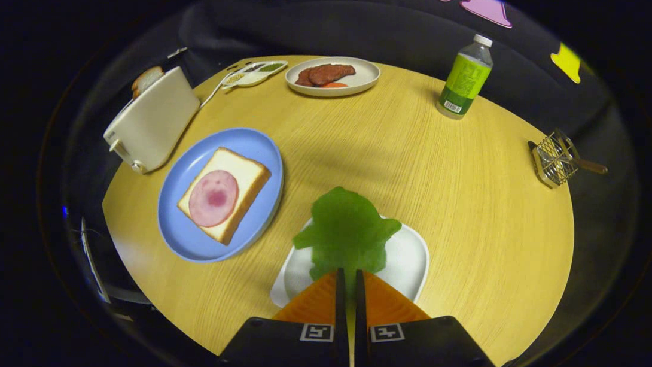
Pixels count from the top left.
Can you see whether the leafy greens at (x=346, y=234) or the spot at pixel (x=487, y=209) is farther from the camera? the spot at pixel (x=487, y=209)
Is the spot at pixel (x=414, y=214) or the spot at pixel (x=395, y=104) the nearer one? the spot at pixel (x=414, y=214)
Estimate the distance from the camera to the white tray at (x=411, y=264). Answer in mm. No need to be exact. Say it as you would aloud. one hundred seventy-nine millimetres
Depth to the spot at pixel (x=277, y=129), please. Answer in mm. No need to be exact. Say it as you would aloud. three hundred fifteen millimetres
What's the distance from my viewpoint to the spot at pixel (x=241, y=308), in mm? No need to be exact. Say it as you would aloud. one hundred seventy-six millimetres
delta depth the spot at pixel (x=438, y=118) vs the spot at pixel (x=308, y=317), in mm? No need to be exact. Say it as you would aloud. two hundred seventeen millimetres
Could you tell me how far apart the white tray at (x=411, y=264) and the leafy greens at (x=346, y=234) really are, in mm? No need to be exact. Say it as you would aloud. eighty-six millimetres
